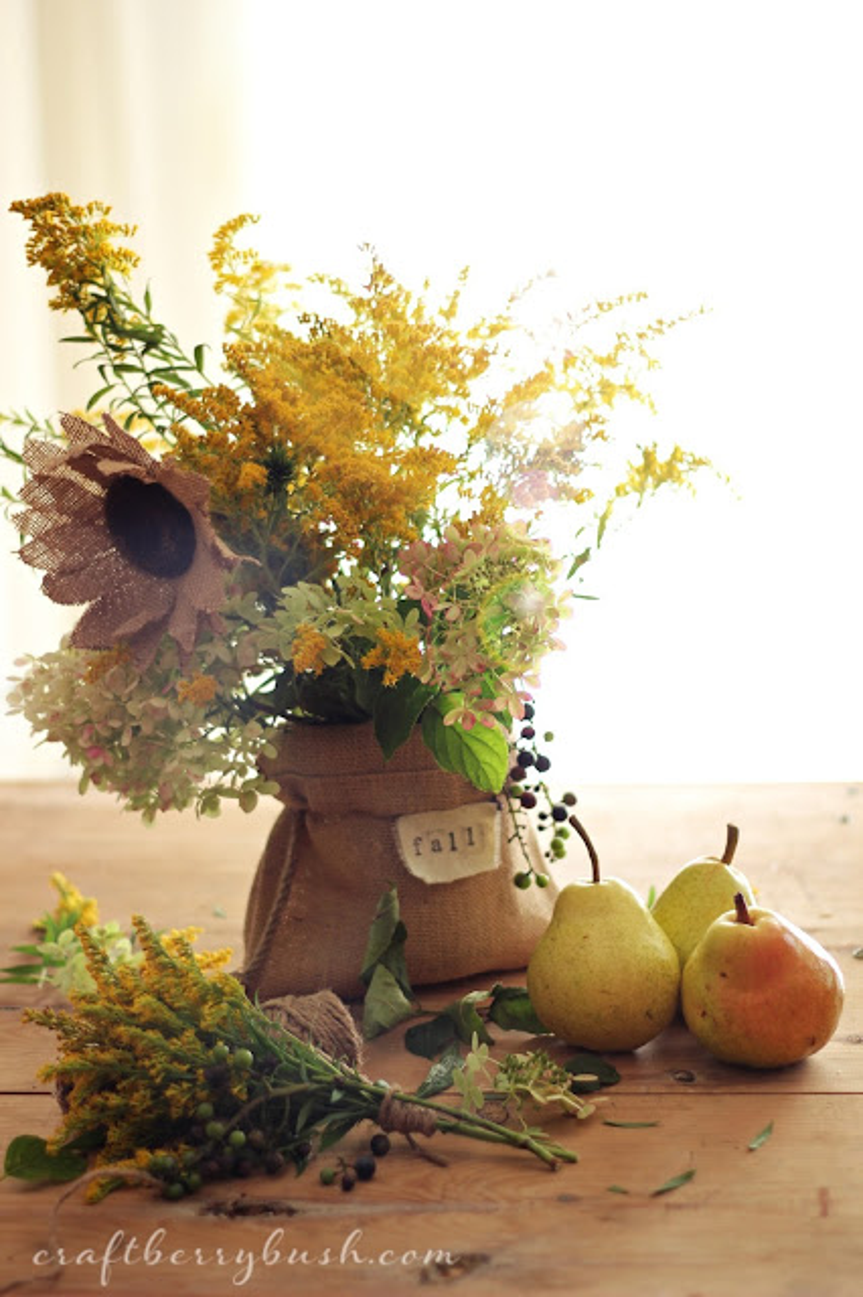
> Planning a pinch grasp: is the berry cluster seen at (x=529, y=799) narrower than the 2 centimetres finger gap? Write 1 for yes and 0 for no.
0
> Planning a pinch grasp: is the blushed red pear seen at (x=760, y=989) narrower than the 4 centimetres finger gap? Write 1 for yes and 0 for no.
0
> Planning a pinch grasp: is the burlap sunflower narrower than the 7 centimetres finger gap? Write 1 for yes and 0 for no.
0
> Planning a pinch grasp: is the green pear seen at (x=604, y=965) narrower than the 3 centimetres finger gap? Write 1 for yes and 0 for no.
0
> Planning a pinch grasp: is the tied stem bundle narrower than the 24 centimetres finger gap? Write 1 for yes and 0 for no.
1
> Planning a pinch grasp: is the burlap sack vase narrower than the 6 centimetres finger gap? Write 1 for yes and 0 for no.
0
